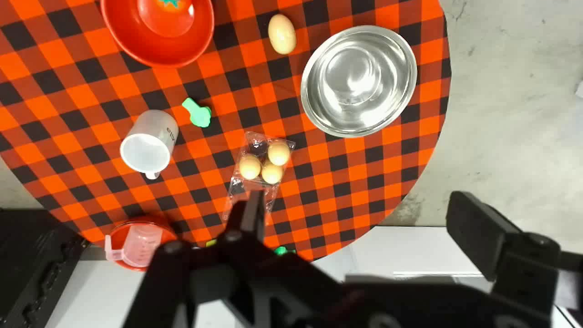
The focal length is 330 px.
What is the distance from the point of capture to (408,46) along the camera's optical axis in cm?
57.0

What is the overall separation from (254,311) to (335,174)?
2.253 ft

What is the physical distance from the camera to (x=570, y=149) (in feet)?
5.905

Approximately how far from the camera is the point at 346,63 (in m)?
0.626

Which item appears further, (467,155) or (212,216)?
(467,155)

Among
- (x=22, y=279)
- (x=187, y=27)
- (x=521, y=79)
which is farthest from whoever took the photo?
(x=521, y=79)

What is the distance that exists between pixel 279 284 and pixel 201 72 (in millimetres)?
588

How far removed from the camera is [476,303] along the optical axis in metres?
0.089

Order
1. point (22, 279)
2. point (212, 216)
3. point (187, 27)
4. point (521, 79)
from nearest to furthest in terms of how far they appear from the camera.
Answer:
1. point (187, 27)
2. point (212, 216)
3. point (22, 279)
4. point (521, 79)

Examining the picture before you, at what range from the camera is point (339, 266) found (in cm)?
178.7

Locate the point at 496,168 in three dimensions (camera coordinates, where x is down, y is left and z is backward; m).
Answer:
(0.023, -1.123, -1.834)

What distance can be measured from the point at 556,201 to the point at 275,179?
211.2cm

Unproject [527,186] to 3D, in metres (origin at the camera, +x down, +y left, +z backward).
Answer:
(0.127, -1.360, -1.929)

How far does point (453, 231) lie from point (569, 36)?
5.855 ft

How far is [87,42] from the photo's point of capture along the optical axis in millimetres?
567

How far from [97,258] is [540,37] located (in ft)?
7.641

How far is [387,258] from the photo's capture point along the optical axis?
1864mm

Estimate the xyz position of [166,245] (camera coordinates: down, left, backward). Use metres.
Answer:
(0.026, 0.040, -0.107)

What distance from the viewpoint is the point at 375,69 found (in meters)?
0.631

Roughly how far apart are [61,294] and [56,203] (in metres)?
1.081

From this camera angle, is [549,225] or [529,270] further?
[549,225]

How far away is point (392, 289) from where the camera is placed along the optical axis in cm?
9.4

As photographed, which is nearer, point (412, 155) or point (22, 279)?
point (412, 155)
